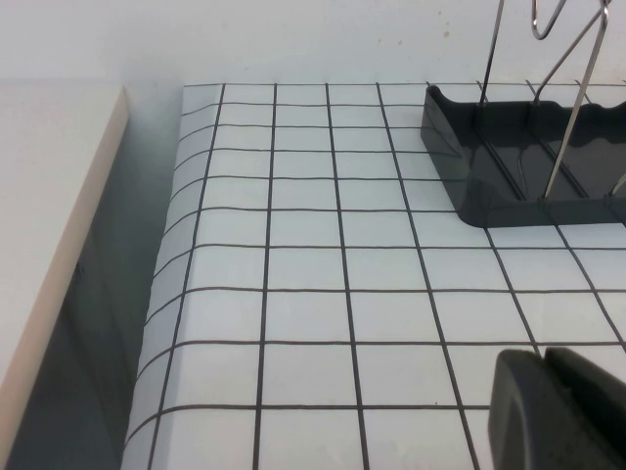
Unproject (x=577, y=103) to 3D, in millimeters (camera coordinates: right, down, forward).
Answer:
(192, -100, 427)

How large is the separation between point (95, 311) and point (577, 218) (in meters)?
0.531

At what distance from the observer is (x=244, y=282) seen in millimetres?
391

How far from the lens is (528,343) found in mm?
356

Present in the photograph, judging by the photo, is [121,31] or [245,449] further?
[121,31]

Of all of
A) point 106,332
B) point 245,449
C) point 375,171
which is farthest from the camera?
point 106,332

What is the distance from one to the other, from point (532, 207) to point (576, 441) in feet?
1.233

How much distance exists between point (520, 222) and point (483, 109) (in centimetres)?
15.5

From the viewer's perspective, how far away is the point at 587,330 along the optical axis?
1.196 ft

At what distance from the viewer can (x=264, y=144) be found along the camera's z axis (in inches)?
20.75

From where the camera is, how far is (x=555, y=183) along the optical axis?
19.51 inches

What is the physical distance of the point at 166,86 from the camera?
0.616 meters

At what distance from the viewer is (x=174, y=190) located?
484mm

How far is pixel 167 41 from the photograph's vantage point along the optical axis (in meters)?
0.587

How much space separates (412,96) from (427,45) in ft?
0.172

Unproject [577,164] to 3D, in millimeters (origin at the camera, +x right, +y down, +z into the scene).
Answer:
(234, -68, 519)

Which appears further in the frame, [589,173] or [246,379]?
[589,173]

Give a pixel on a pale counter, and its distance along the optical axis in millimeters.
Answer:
(49, 226), 429 millimeters
